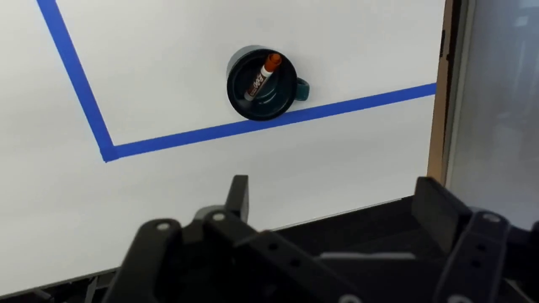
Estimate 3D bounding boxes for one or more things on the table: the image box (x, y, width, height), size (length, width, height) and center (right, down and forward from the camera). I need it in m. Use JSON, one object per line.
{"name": "dark green mug", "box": [227, 45, 83, 76], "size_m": [0.114, 0.108, 0.099], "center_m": [-0.014, -0.117, 0.481]}

